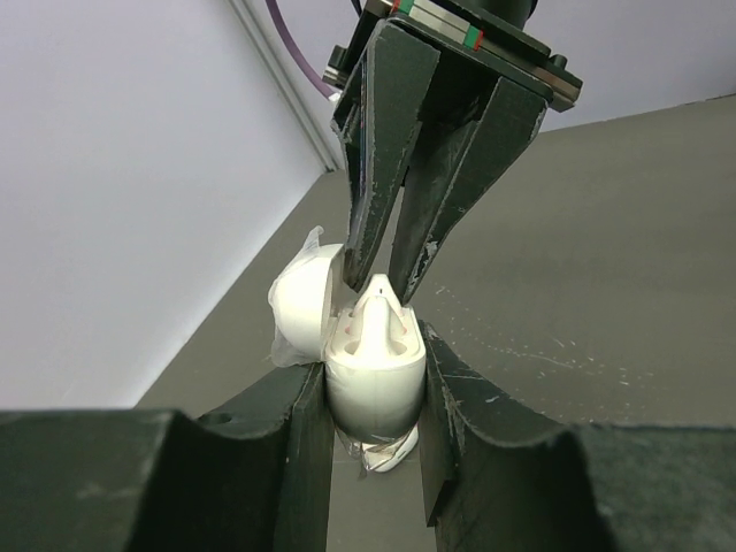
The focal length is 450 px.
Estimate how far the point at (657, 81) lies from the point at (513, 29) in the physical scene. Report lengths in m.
The distance is about 0.618 m.

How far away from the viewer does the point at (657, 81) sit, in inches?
Depth: 24.3 in.

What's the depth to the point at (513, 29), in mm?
About 143 mm.

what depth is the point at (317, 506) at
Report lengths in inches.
I'd say 3.6 in.

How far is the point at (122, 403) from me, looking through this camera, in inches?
Its depth is about 25.0 in.

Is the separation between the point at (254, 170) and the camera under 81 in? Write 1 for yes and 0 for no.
1

